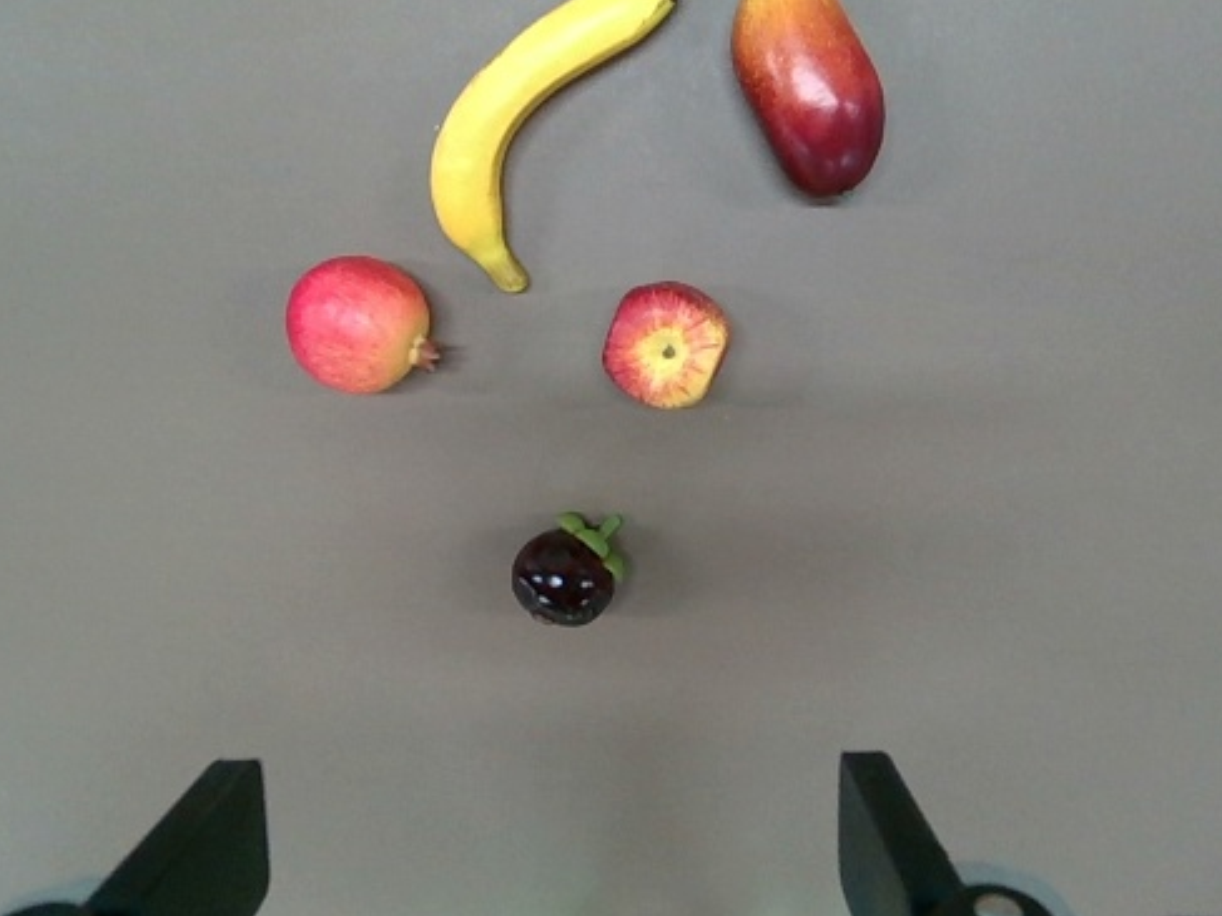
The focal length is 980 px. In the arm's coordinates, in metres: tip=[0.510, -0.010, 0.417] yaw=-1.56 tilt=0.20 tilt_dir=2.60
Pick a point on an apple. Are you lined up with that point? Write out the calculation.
Apple: at (666, 345)
Where the gripper would land: (671, 354)
Offset right in the picture ≈ -0.003 m
Offset up in the picture ≈ 0.005 m
Picture right, in the arm's axes = (cos(yaw), sin(yaw)) = (cos(-1.56), sin(-1.56)) = (0.011, -1.000)
Picture up, in the arm's axes = (-sin(yaw), cos(yaw)) = (1.000, 0.011)
Move = offset right * picture right + offset up * picture up = -0.003 * (0.011, -1.000) + 0.005 * (1.000, 0.011) = (0.005, 0.003) m
Goal = tip + move = (0.510, -0.010) + (0.005, 0.003) = (0.515, -0.007) m
Distance to move = sqrt(0.005^2 + 0.003^2) = 0.006 m
Lined up (within 0.02 m)? 0.006 < 0.02, so yes
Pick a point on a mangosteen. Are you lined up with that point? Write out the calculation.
Mangosteen: at (563, 575)
Where the gripper would land: (671, 354)
Offset right in the picture ≈ -0.063 m
Offset up in the picture ≈ -0.132 m
Picture right, in the arm's axes = (cos(yaw), sin(yaw)) = (cos(-1.56), sin(-1.56)) = (0.011, -1.000)
Picture up, in the arm's axes = (-sin(yaw), cos(yaw)) = (1.000, 0.011)
Move = offset right * picture right + offset up * picture up = -0.063 * (0.011, -1.000) + (-0.132) * (1.000, 0.011) = (-0.133, 0.062) m
Goal = tip + move = (0.510, -0.010) + (-0.133, 0.062) = (0.377, 0.052) m
Distance to move = sqrt((-0.133)^2 + 0.062^2) = 0.147 m
Lined up (within 0.02 m)? 0.147 >= 0.02, so no
